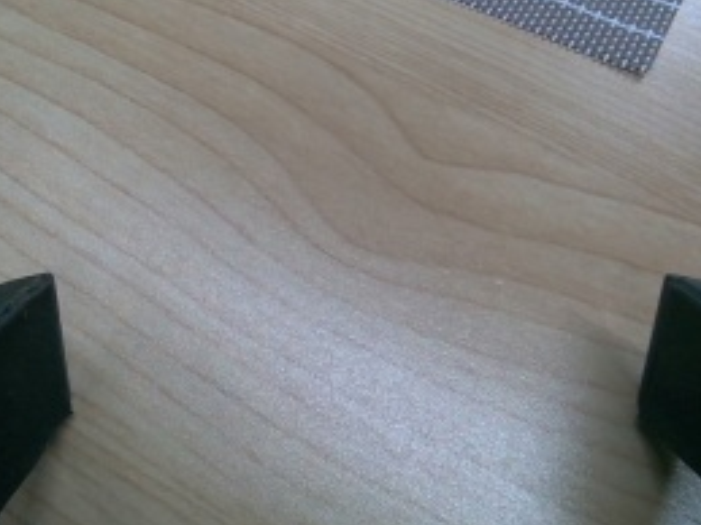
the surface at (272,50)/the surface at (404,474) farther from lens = the surface at (272,50)
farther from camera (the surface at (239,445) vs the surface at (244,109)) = the surface at (244,109)
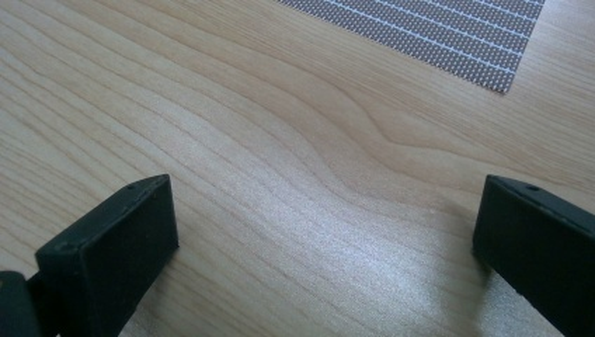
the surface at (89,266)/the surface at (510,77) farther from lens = the surface at (510,77)
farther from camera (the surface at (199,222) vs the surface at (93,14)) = the surface at (93,14)
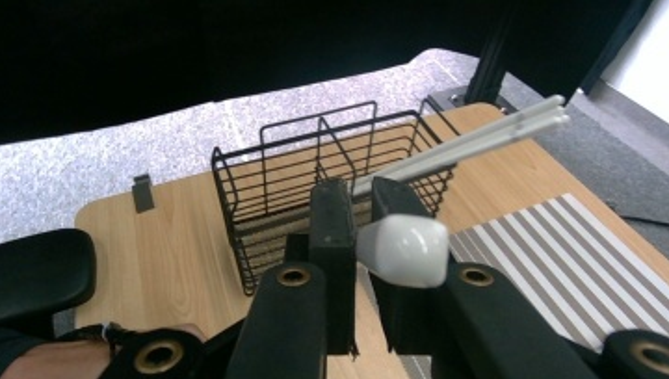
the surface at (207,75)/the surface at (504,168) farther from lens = the surface at (207,75)
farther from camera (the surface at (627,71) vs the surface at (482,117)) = the surface at (627,71)
